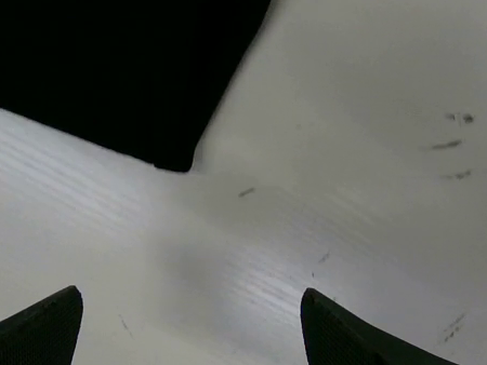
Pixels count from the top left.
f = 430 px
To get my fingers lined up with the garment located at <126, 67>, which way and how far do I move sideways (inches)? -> Should be 1.0 inches to the left.
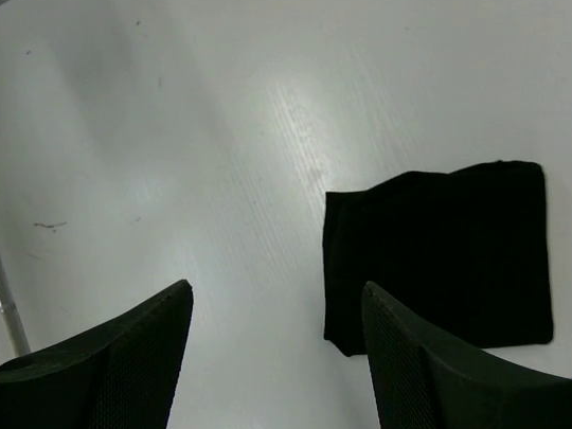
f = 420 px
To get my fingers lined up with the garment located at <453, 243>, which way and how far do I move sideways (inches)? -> Should be 5.7 inches to the right.
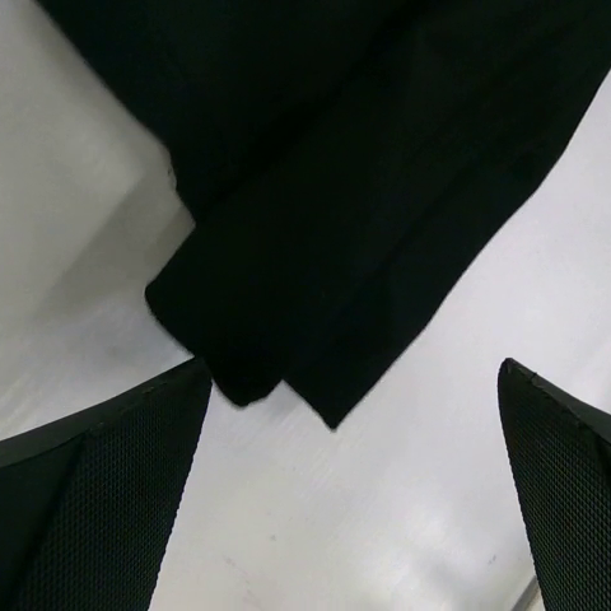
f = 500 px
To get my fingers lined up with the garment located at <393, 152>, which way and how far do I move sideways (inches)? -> Should be 0.5 inches to the right.
